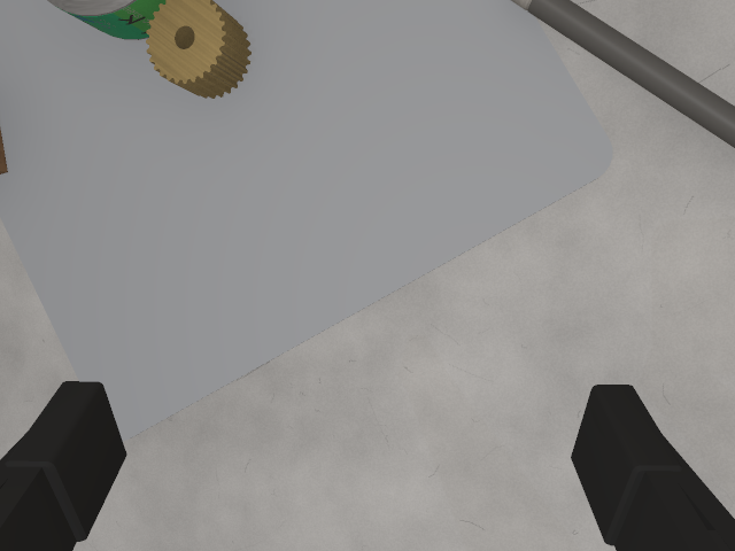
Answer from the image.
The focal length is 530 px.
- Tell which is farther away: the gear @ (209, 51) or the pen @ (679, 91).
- The gear
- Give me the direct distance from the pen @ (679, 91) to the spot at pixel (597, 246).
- 6.0 cm
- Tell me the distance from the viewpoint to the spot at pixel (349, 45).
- 22.6 cm
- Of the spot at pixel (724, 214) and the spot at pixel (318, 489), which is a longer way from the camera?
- The spot at pixel (318, 489)
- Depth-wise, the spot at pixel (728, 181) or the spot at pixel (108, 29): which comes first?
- The spot at pixel (728, 181)
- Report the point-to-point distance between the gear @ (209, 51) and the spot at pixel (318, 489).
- 19.6 cm
